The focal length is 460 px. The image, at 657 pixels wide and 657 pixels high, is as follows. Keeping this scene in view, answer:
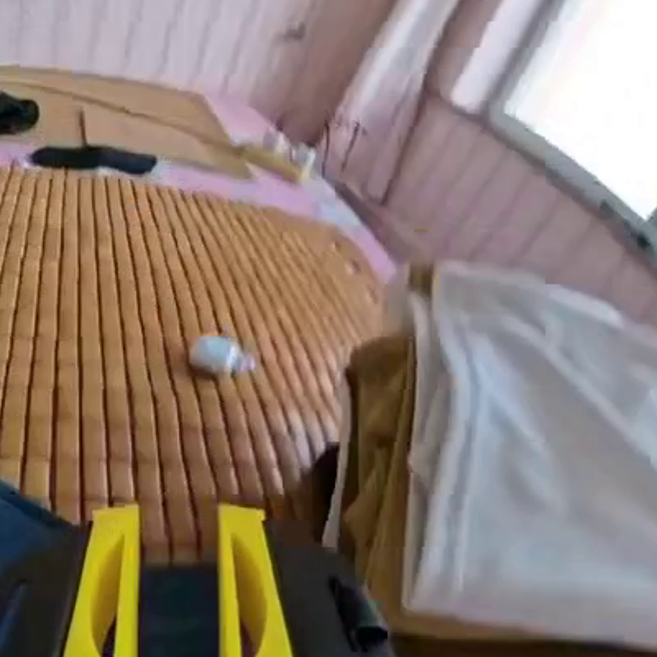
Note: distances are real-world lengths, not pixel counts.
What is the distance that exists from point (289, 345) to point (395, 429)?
32.1cm

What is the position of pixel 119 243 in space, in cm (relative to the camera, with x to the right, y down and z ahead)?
(-26.4, -12.6, 58.3)

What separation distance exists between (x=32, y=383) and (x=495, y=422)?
0.359m

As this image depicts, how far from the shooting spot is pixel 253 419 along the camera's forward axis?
0.439 metres

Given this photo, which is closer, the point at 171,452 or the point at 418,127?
the point at 171,452

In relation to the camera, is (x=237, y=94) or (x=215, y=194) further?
(x=237, y=94)

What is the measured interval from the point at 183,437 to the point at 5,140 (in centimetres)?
76.8

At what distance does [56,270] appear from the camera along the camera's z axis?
48.7 centimetres

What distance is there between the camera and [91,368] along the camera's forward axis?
1.284 ft

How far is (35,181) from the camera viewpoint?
648 millimetres

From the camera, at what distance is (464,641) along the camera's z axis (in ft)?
0.658

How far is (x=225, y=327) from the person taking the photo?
536mm

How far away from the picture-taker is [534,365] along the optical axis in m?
0.275

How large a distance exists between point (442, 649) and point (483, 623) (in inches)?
1.20

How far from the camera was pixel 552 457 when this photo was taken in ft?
0.785

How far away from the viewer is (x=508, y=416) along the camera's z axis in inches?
9.81

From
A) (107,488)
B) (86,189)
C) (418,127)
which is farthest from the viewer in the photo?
(418,127)

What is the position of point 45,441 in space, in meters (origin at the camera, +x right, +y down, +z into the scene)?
(-0.219, 0.077, 0.306)

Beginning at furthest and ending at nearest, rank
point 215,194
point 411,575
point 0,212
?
1. point 215,194
2. point 0,212
3. point 411,575

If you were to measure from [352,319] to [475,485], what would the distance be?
495mm

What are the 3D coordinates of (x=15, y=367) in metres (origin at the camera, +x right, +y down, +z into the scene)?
(-0.274, 0.017, 0.351)

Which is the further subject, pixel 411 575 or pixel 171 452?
pixel 171 452

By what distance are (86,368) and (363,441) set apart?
26.8 centimetres
